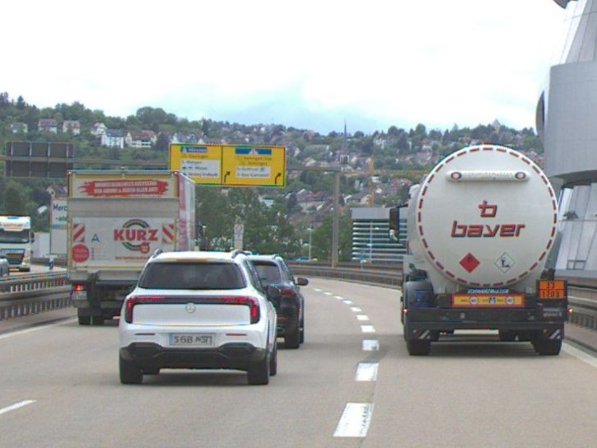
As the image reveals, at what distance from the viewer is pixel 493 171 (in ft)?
145

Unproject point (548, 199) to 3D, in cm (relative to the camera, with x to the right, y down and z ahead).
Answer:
(389, -38, 4404)

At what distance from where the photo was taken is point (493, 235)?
44058 mm

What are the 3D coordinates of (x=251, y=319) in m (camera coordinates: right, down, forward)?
(-0.56, 1.14, 33.75)

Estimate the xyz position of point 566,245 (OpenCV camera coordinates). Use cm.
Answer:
(418, 32, 4398)

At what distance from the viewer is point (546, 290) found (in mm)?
43918

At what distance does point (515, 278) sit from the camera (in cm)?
4432

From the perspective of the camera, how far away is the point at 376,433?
2478 cm

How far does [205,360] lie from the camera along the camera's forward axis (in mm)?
33923

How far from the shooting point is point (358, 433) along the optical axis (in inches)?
975

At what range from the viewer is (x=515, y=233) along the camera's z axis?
44.0 m

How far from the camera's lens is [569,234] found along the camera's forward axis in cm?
4402
